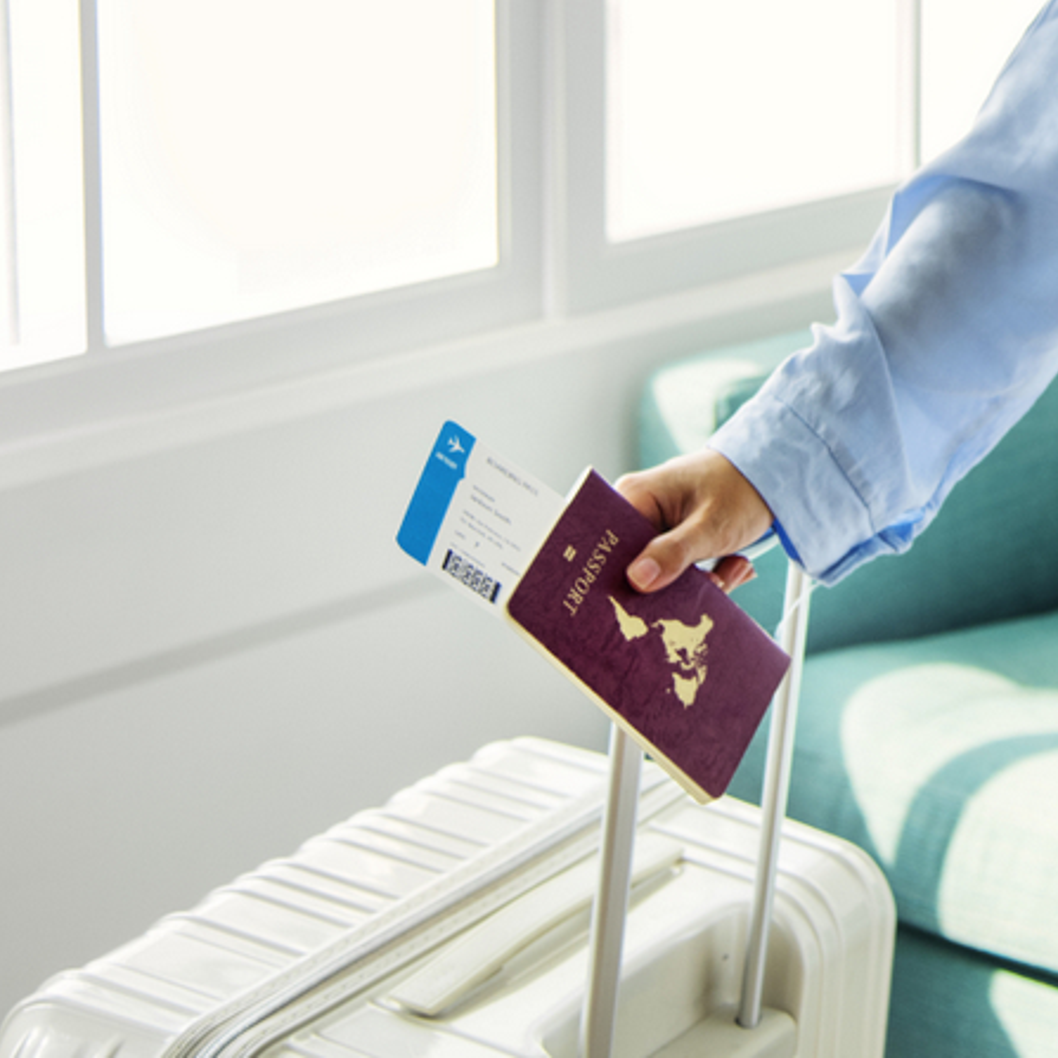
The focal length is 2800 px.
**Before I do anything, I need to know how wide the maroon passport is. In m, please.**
Roughly 0.07 m.

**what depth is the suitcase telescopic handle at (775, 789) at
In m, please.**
It's roughly 1.47 m from the lens.

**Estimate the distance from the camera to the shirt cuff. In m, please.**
1.27 m.

